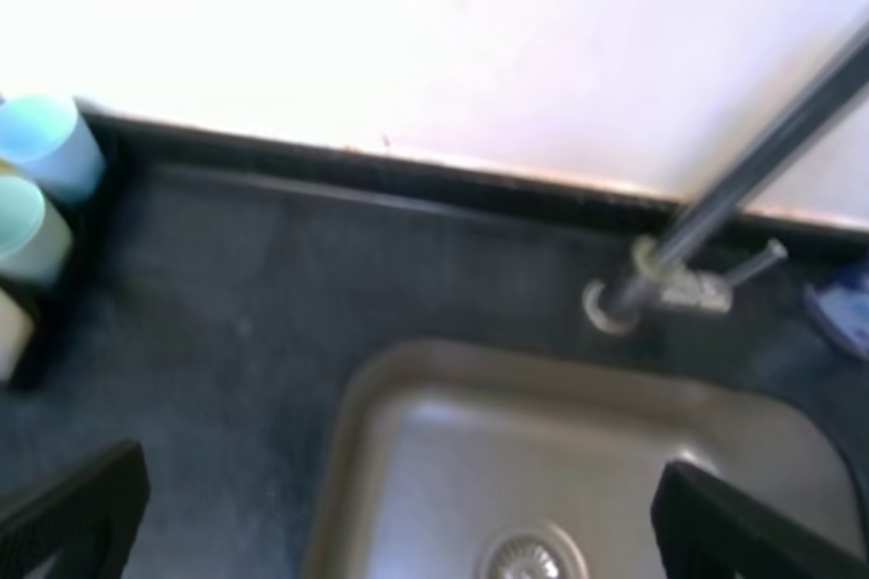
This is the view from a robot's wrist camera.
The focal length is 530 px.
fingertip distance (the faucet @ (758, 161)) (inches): 11.0
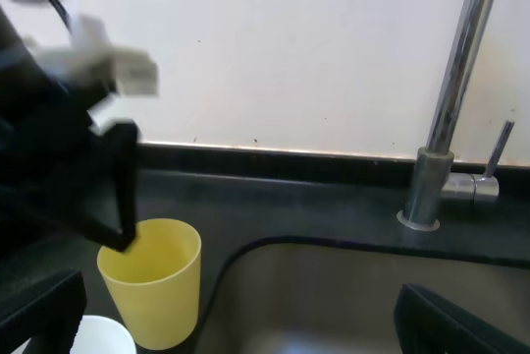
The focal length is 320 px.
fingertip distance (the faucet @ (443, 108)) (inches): 13.0
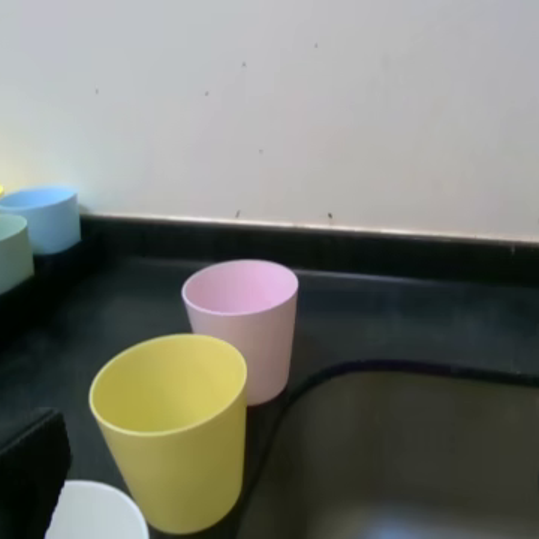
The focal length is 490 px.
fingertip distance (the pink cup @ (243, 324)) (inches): 8.2
